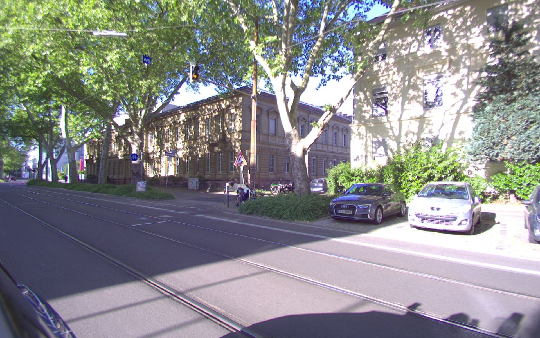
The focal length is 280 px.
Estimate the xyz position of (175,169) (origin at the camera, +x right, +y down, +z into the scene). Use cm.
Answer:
(-1281, 13, 3970)

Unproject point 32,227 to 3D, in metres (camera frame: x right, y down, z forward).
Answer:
(-6.93, 1.71, 8.32)

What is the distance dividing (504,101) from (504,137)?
5.78ft

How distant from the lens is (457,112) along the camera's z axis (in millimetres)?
17489

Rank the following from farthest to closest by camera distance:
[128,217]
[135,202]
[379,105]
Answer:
[379,105], [135,202], [128,217]

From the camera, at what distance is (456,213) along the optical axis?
7703 mm

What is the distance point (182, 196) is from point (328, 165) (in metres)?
24.0

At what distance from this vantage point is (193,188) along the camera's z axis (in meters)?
29.4

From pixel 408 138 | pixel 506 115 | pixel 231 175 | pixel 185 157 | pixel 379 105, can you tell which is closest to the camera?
pixel 506 115

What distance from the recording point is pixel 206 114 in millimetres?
33887

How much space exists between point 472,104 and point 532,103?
5.06 m

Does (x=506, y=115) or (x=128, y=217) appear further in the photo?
(x=506, y=115)

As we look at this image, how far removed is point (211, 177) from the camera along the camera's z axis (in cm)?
3286

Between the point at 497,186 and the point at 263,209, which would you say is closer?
the point at 263,209

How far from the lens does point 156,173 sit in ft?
141

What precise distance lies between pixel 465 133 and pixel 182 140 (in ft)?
104

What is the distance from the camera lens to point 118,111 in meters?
33.2

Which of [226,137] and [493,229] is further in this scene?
[226,137]

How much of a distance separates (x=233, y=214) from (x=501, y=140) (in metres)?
12.9

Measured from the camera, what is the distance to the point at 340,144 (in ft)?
143

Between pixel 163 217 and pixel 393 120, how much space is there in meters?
16.7

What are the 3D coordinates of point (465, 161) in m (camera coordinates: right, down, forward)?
(12.26, -0.40, 17.26)

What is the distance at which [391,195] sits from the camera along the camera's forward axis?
1018 centimetres
